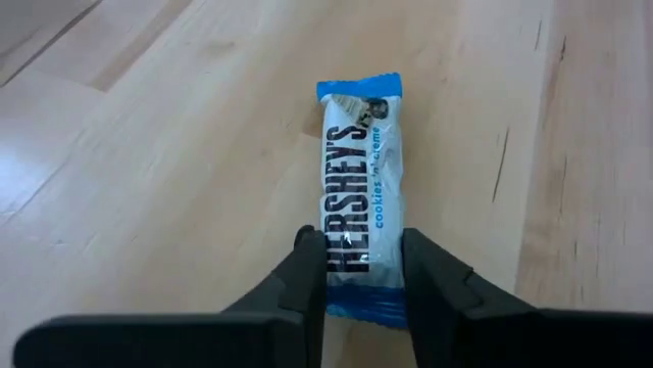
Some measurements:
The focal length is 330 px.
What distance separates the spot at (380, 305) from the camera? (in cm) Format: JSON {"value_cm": 9.3}
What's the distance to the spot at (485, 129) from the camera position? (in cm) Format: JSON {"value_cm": 13.0}
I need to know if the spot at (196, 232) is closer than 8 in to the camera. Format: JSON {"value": true}
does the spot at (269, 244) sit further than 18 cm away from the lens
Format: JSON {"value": false}
